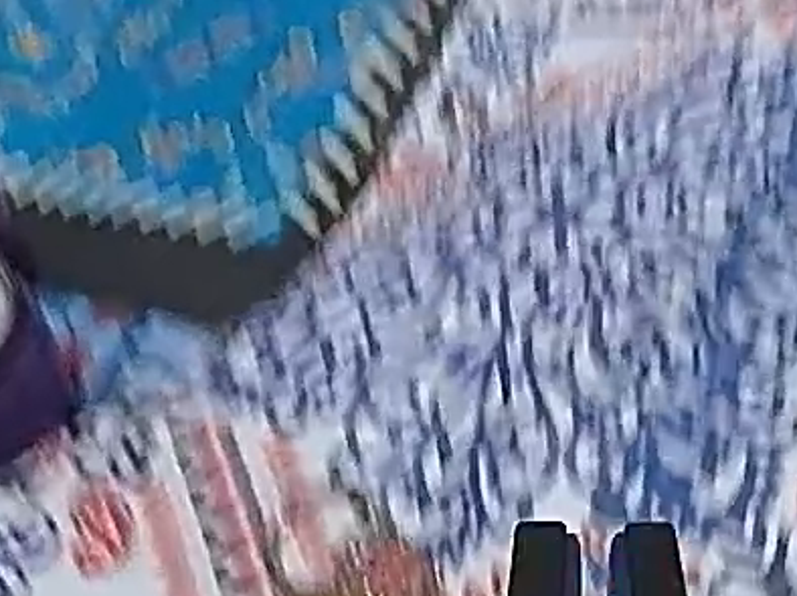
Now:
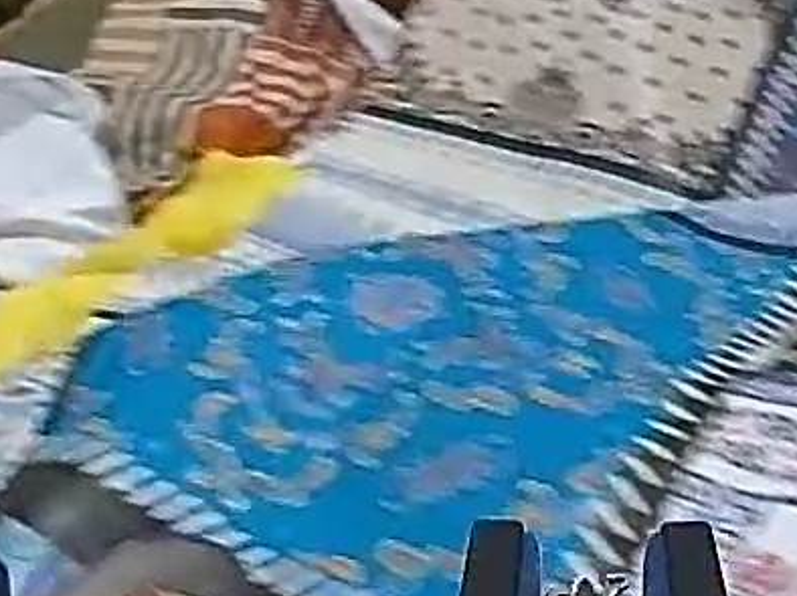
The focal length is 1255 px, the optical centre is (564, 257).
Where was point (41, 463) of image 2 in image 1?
out of view
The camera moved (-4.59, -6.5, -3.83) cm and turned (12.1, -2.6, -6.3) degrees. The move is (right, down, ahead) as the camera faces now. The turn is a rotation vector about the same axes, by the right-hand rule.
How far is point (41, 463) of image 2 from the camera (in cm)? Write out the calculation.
Match in image 1: out of view, so can't triangulate
Depth by eye: about 41.1 cm
